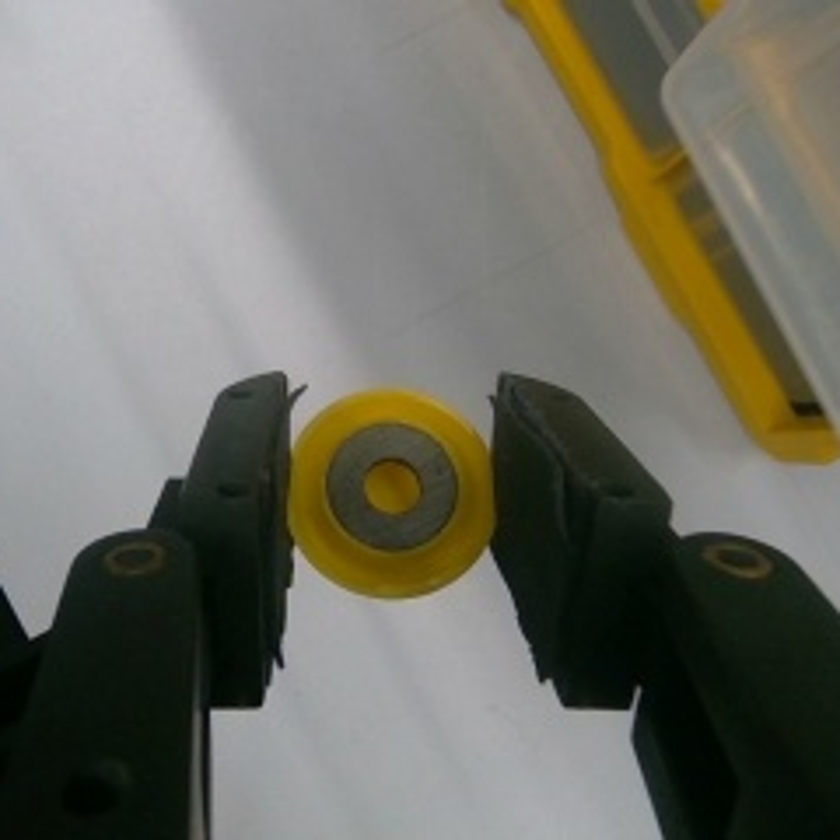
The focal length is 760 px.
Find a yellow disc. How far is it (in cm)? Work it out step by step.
Location: (390, 435)
Endpoints: (392, 390), (392, 596)
Span in pixels = 596 − 390 = 206 px
Real span ≈ 2.4 cm
Distance = focal length × real span ÷ span in pixels = 760 × 2.4 ÷ 206 = 8.9 cm
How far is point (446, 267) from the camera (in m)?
0.358
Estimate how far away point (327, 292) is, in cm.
35.7
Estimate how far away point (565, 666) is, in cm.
7.8
